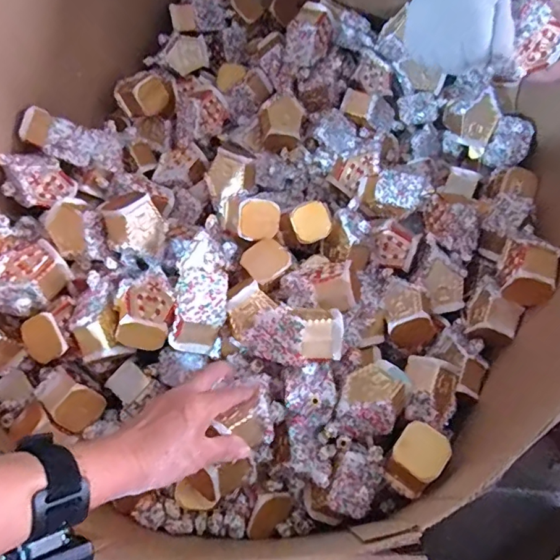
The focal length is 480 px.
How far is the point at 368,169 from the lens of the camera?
2.272 feet

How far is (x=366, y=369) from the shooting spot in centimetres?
52.2

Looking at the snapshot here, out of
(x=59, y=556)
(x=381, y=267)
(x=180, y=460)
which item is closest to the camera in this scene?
(x=59, y=556)

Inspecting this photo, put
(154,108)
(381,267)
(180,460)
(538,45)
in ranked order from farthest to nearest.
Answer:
(154,108), (381,267), (538,45), (180,460)

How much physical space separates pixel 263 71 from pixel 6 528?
704mm

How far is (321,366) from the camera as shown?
489 mm

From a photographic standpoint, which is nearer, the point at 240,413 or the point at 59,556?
the point at 59,556

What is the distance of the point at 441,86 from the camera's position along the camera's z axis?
77.9 centimetres

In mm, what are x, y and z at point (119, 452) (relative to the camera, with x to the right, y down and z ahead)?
(-118, 127, 352)

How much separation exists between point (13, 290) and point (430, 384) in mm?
467

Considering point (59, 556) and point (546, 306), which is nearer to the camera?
point (59, 556)

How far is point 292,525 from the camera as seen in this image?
499 millimetres

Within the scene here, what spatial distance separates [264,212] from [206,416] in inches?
10.08

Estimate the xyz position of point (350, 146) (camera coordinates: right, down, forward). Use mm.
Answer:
(102, -193, 692)

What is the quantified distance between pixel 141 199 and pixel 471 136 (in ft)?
1.637

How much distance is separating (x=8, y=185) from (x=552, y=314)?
65.5 cm

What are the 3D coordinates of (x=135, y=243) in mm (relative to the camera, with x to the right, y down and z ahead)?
(-169, -43, 558)

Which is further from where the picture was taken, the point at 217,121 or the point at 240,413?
the point at 217,121

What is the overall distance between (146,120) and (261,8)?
12.72 inches

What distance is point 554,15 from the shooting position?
0.492m

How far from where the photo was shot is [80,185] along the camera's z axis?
2.119 ft

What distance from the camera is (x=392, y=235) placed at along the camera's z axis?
642mm

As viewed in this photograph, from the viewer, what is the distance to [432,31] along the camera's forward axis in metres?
0.497
